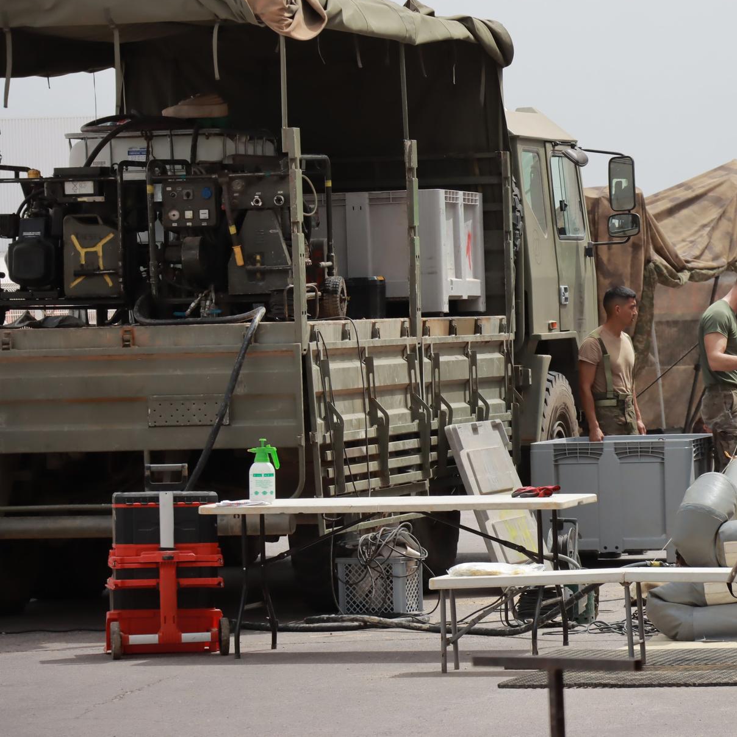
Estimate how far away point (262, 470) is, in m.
16.250
